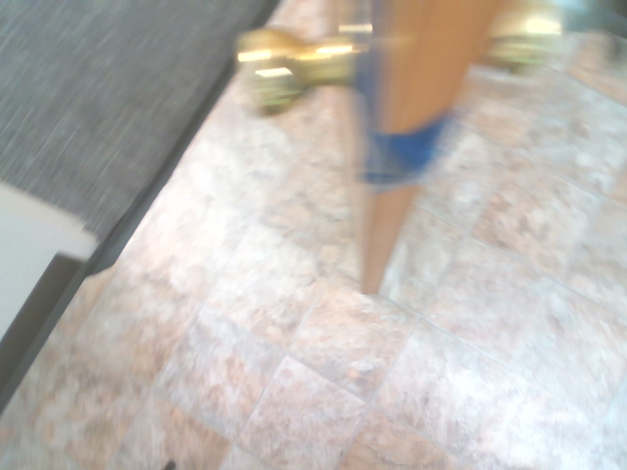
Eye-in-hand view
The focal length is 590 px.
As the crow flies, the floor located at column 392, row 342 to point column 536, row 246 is 0.36 m.
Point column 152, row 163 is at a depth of 1.28 m.
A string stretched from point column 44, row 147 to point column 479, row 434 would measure 1.08 m.
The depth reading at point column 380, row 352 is 1.20 m.
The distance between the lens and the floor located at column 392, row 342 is 1.20 m.
